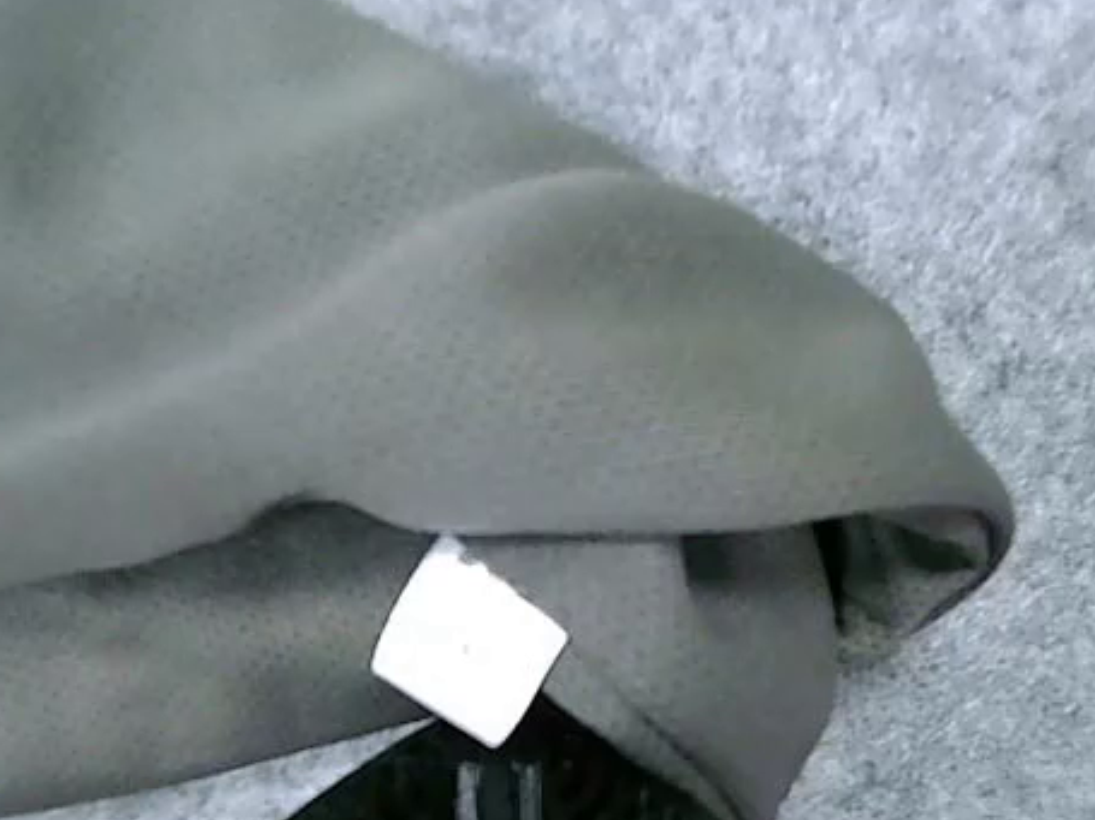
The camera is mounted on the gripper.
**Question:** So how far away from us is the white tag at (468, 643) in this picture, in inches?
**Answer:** approximately 5.4 in

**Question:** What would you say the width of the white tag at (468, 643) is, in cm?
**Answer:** approximately 2.1 cm

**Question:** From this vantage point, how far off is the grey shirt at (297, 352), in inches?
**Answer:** approximately 4.8 in

